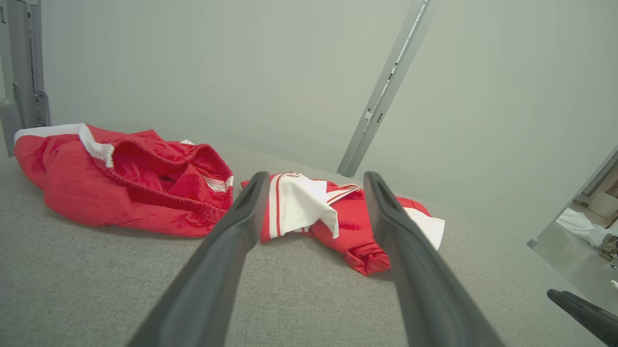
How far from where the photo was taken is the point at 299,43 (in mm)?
692

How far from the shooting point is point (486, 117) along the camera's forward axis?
2.748 feet

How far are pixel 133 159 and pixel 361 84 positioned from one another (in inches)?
26.50

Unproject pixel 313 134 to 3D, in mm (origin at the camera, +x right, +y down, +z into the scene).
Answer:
(17, -109, 816)

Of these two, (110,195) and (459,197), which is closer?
(110,195)

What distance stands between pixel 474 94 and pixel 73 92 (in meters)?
1.310

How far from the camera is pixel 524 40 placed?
73.5cm

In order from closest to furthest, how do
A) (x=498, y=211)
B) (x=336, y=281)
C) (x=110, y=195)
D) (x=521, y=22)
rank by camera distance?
(x=110, y=195) < (x=336, y=281) < (x=521, y=22) < (x=498, y=211)

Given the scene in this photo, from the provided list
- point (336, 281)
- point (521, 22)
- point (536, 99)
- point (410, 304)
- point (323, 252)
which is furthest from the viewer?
point (536, 99)

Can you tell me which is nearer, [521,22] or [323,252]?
[323,252]

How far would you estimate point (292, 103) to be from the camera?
30.12 inches

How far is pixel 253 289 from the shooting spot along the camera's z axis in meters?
0.233

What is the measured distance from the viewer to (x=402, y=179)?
3.031 ft

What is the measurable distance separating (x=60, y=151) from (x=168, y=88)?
0.551 metres

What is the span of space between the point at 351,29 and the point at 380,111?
27.5 centimetres

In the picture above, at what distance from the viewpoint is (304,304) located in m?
0.237

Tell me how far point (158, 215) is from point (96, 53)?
72.9cm

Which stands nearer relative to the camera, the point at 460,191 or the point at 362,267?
the point at 362,267

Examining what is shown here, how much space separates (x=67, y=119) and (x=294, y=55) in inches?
30.04

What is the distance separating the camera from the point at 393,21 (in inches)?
27.13

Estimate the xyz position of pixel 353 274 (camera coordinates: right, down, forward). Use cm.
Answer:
(5.5, 13.5, 28.9)

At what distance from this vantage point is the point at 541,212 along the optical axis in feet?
3.392

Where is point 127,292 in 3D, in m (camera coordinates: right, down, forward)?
(-0.154, 0.108, 0.192)
